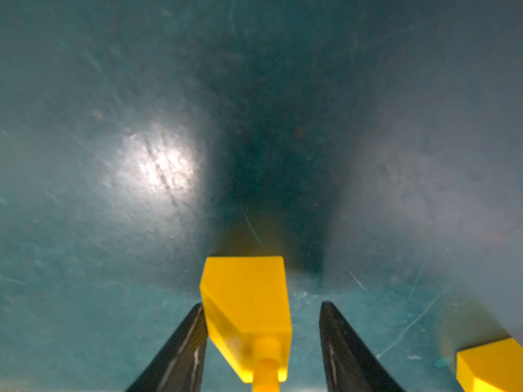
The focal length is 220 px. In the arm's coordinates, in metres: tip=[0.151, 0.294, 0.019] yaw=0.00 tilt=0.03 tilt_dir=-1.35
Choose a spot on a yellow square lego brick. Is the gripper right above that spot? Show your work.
Yellow square lego brick: at (247, 306)
Going straight down, the gripper lands at: (259, 318)
Error right in the image ≈ -0.004 m
Error up in the image ≈ 0.022 m
Image right, in the arm's axes = (cos(yaw), sin(yaw)) = (cos(0.00), sin(0.00)) = (1.000, 0.000)
Image up, in the arm's axes = (-sin(yaw), cos(yaw)) = (0.000, 1.000)
Move = error right × image right + error up × image up = -0.004 × (1.000, 0.000) + 0.022 × (0.000, 1.000) = (-0.004, 0.022) m
Goal = tip + move = (0.151, 0.294) + (-0.004, 0.022) = (0.147, 0.316) m
Length of the move = √((-0.004)² + 0.022²) = 0.022 m
Lined up (within 0.02 m)? 0.022 ≥ 0.02, so no
